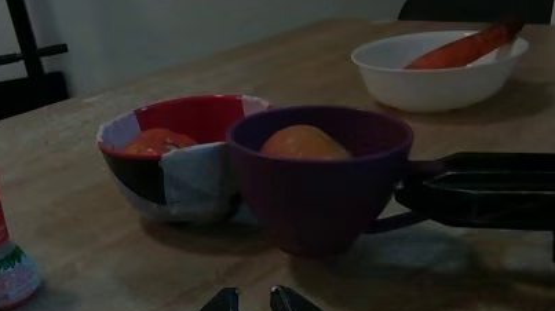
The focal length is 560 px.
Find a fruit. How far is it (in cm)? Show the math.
Pixel: (303, 141)
Edges: (269, 140), (339, 143)
Span in the image = √((339 - 269)² + (143 - 140)²) = 70 px
Real span ≈ 4.0 cm
Distance = focal length · real span / span in the image = 560 · 4.0 / 70 = 32.0 cm
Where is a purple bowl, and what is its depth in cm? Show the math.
Pixel: (313, 205)
Edges: (240, 187), (405, 173)
Span in the image = √((405 - 240)² + (187 - 173)²) = 166 px
Real span ≈ 8.5 cm
Distance = focal length · real span / span in the image = 560 · 8.5 / 166 = 28.7 cm
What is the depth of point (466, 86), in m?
0.499
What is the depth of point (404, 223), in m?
0.316
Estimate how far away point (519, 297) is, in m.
0.288
